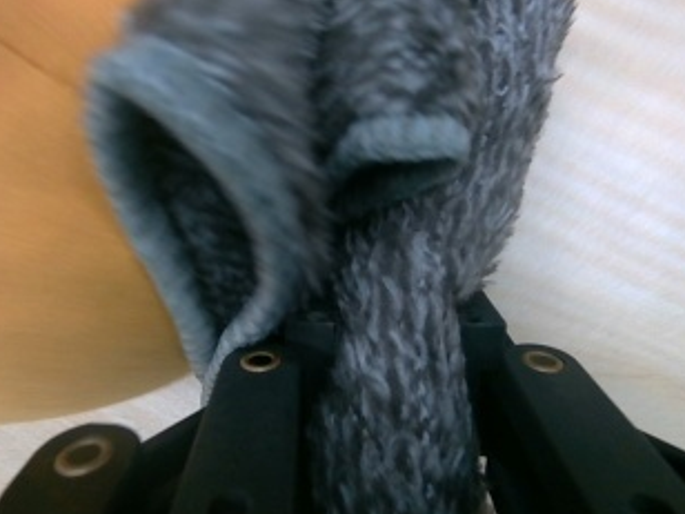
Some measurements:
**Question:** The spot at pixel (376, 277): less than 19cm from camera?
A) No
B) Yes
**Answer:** B

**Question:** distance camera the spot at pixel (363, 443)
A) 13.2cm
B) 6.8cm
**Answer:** B

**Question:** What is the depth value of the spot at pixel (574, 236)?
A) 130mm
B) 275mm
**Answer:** A

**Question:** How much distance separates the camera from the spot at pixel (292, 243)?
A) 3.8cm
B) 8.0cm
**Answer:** B

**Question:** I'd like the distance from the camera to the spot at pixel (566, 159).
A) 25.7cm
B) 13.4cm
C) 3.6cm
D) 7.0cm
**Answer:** B

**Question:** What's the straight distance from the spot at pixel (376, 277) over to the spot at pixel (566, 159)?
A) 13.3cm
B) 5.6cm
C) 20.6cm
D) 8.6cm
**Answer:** D

